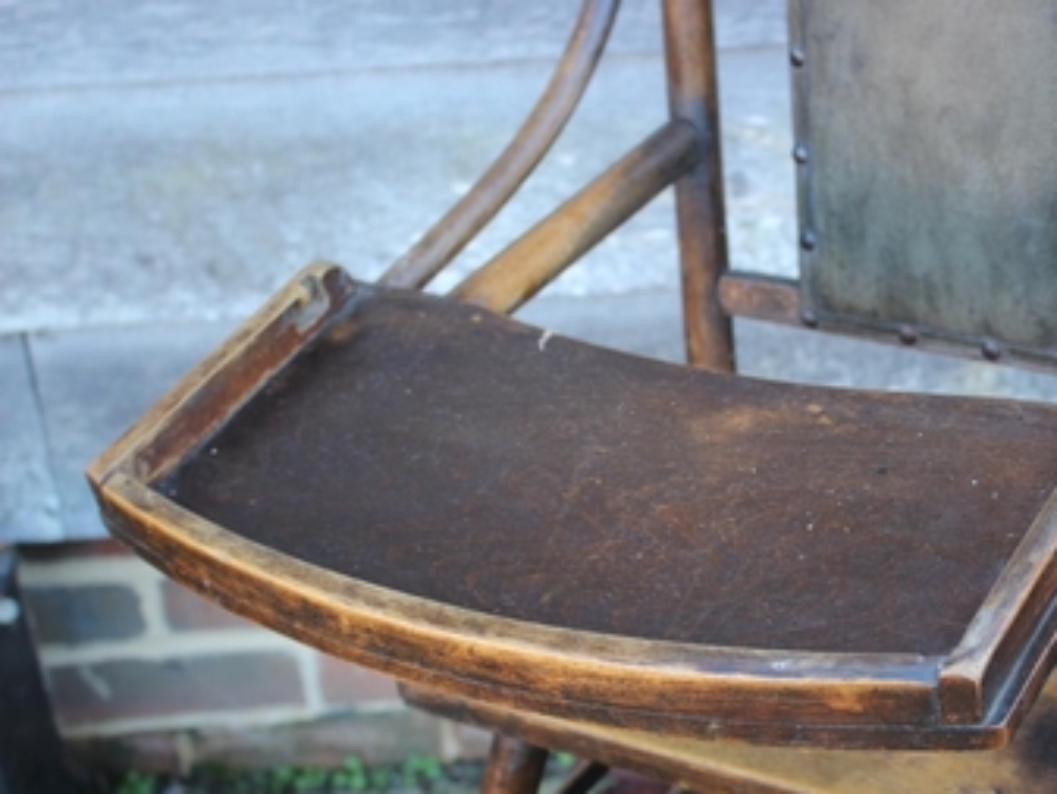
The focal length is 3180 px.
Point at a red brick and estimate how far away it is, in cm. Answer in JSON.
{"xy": [174, 688], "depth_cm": 249.7}
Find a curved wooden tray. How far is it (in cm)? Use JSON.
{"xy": [628, 519], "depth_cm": 155.9}
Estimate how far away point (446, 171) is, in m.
2.216
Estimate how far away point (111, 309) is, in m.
2.212
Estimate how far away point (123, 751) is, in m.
2.550
